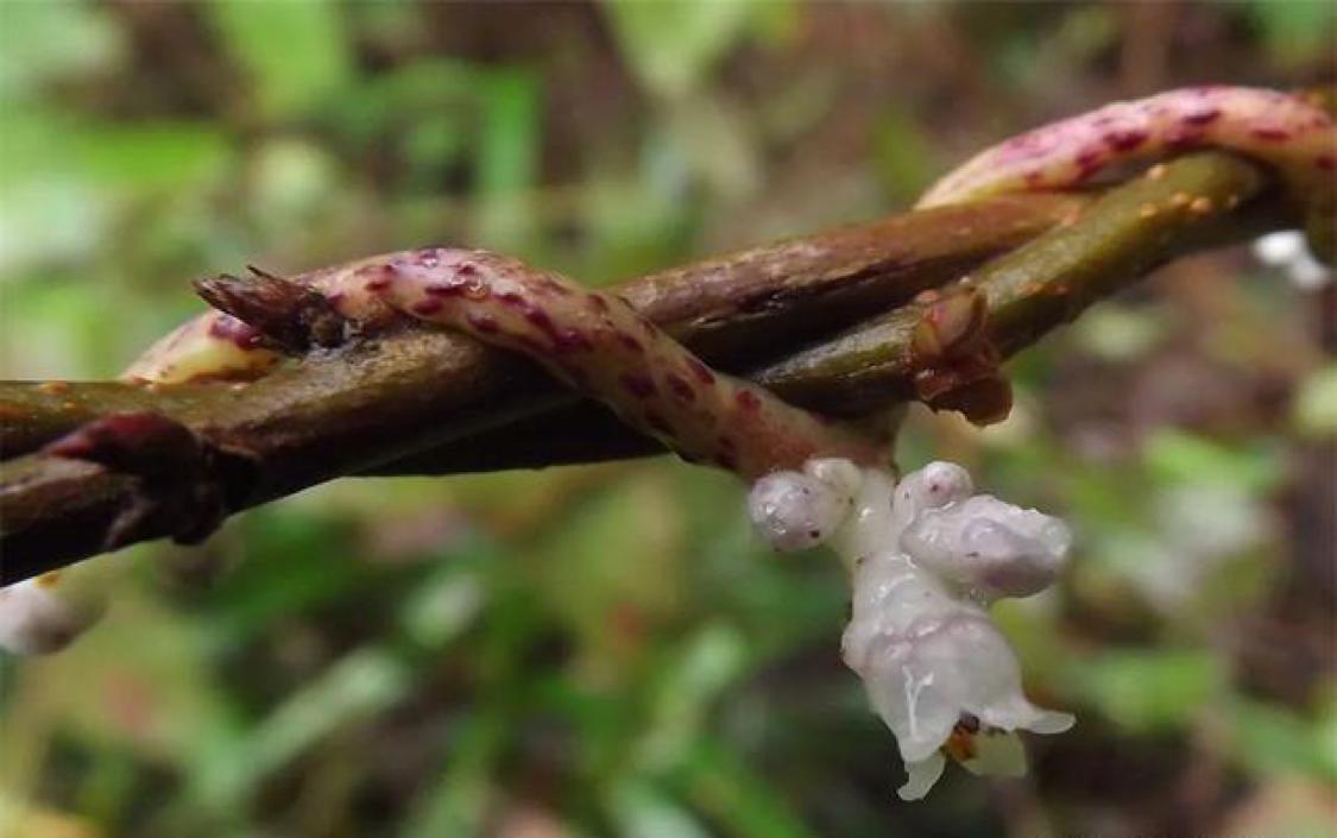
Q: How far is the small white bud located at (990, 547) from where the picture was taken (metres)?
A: 0.047 metres
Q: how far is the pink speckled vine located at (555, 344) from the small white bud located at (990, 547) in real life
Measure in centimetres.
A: 1.0 centimetres
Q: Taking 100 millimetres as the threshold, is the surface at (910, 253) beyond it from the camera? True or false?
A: false
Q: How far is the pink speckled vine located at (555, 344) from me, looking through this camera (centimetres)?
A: 4.7 centimetres
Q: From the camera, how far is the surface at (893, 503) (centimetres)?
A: 4.9 centimetres
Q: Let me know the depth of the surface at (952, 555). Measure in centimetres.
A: 4.7 centimetres
